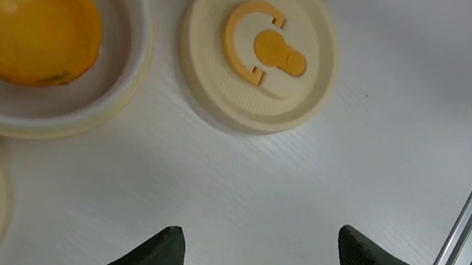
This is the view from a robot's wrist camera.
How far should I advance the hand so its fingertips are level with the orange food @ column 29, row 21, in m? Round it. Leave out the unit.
0.10
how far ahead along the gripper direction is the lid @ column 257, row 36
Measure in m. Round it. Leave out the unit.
0.17
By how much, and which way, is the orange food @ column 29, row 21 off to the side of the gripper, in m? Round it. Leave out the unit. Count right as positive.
-0.11
